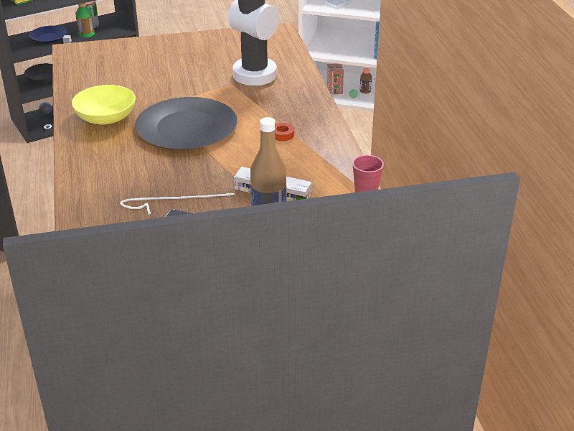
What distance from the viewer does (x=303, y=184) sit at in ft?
6.795

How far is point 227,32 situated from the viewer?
9.251 feet

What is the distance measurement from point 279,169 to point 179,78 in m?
0.852

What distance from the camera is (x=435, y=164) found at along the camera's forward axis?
2.603 meters

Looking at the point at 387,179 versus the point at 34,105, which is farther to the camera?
the point at 34,105

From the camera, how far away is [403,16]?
271.5cm

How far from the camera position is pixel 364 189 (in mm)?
2058

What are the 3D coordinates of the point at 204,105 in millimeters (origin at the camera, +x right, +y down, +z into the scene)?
(-224, -299, 2421)

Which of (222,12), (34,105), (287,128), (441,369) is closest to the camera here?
(441,369)

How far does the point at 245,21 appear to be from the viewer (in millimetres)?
2434

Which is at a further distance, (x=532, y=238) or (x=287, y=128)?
(x=287, y=128)

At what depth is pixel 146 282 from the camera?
4.430 feet

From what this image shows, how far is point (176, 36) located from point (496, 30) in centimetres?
111.0

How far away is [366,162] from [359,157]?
2.5cm

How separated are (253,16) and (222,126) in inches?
12.91

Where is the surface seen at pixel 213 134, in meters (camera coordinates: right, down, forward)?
(-0.191, -0.210, 2.305)

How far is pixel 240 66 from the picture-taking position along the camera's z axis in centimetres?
255.7
